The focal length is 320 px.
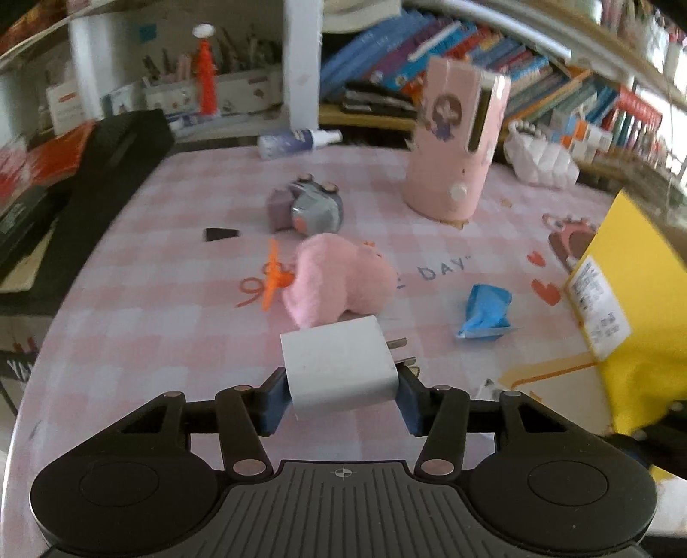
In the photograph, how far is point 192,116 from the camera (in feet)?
1.49

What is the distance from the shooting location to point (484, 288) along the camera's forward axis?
0.23 m

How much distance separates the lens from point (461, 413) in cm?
8.2

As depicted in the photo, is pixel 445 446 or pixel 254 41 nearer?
pixel 445 446

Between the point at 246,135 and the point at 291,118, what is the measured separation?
0.10 m

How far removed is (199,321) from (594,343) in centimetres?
32.4

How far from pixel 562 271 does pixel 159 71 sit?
764mm

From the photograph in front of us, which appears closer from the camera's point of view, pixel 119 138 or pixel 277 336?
pixel 277 336

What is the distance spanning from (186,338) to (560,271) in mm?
355

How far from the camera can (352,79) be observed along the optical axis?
43.0 cm

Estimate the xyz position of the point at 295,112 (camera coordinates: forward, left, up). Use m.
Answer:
(0.398, 0.070, 0.260)

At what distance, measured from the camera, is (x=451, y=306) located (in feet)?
0.80

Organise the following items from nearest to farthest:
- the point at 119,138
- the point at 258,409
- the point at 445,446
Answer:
the point at 445,446 → the point at 258,409 → the point at 119,138

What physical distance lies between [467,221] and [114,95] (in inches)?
26.08

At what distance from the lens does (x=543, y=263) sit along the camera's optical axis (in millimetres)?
292

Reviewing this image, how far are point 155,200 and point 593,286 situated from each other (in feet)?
1.54

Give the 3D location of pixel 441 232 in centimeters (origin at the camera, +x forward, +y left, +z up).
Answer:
(30.7, -9.6, 6.3)

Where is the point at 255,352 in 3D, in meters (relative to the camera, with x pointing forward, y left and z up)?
(0.204, 0.059, -0.037)

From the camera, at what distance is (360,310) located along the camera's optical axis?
222 millimetres

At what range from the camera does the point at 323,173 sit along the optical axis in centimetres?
37.1

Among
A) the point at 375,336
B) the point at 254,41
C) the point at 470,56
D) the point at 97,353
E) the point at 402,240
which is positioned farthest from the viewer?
the point at 254,41

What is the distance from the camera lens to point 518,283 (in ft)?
0.88

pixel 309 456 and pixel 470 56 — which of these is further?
pixel 470 56
